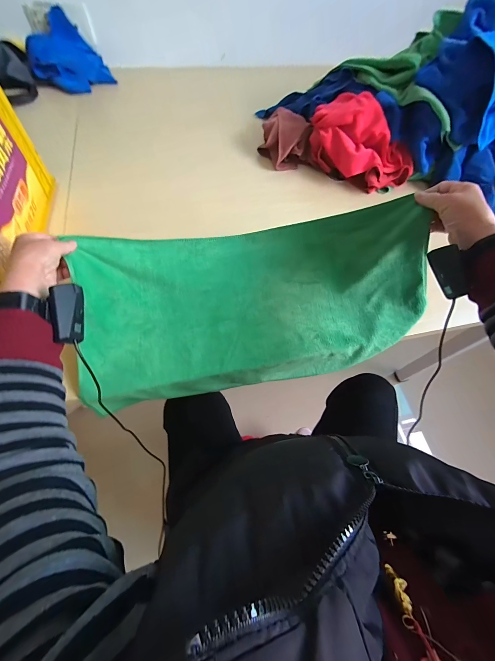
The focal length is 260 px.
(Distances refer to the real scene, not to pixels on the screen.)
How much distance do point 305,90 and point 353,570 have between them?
117.6cm

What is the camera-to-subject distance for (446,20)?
0.711 metres

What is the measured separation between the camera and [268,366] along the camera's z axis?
0.460 meters

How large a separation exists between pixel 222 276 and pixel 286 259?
0.136 m

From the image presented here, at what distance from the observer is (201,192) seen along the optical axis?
2.310ft

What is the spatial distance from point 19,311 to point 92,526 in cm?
23.4

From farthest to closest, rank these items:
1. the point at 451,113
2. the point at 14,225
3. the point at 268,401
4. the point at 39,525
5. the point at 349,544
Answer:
the point at 268,401, the point at 451,113, the point at 14,225, the point at 39,525, the point at 349,544

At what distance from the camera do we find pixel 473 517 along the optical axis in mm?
149

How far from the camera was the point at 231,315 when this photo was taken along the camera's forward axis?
0.490 meters

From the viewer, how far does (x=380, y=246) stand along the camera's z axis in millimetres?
465

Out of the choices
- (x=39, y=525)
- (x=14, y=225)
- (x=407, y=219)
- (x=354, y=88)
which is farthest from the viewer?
(x=354, y=88)

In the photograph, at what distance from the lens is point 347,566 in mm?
122

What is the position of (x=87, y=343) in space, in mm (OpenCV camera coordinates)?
(-251, 21, 412)

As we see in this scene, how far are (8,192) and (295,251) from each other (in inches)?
21.14

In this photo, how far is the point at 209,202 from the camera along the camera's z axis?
699 millimetres

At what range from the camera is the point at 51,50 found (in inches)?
35.24

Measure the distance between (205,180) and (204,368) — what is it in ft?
1.765

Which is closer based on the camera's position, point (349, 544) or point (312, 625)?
point (312, 625)

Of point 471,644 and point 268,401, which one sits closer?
point 471,644

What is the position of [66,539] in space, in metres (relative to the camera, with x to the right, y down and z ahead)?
(-0.121, 0.140, 0.176)

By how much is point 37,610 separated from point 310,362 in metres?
0.436

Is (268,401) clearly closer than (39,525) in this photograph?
No

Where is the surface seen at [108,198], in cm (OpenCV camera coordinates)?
(-35.1, -33.1, 66.1)
